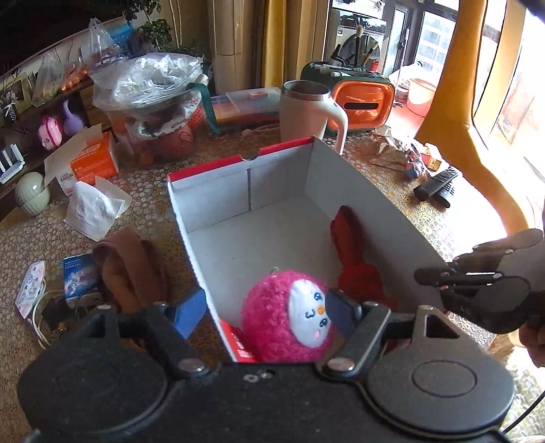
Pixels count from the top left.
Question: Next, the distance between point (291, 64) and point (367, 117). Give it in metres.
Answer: 1.146m.

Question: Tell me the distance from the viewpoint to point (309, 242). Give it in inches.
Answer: 13.1in.

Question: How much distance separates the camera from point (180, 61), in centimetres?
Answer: 35.7cm.

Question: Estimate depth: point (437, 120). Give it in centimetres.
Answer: 70.2cm.

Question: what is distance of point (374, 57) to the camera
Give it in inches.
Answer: 60.6in.

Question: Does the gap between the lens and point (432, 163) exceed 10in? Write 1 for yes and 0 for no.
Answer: 1

